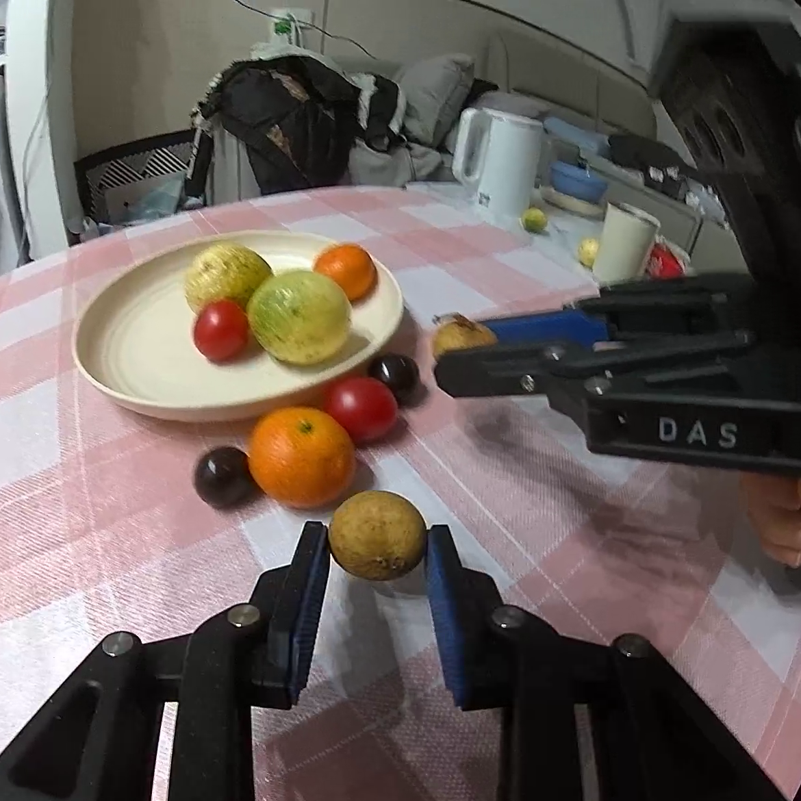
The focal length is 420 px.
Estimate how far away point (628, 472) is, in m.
0.193
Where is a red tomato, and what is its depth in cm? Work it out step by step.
Pixel: (362, 403)
Opposite edges: (339, 381), (388, 431)
Apparent size = √((388 - 339)² + (431 - 381)²) = 70 px
True size ≈ 3.0 cm
Depth = focal length × true size / apparent size = 420 × 3.0 / 70 = 18.0 cm
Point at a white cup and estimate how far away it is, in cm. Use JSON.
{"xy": [628, 236], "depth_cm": 50.0}
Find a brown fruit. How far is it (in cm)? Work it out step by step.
Pixel: (378, 533)
Opposite edges: (328, 536), (425, 536)
Apparent size = 425 - 328 = 97 px
True size ≈ 2.7 cm
Depth = focal length × true size / apparent size = 420 × 2.7 / 97 = 11.7 cm
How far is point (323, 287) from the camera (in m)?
0.198
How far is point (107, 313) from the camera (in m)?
0.230
